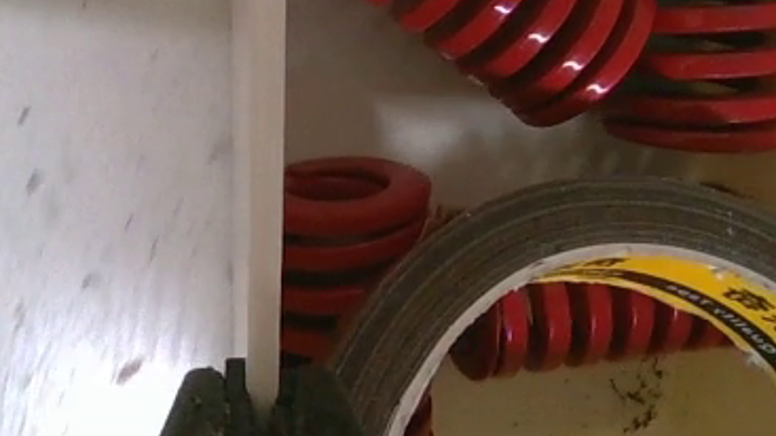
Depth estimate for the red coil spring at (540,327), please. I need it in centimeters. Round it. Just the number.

13

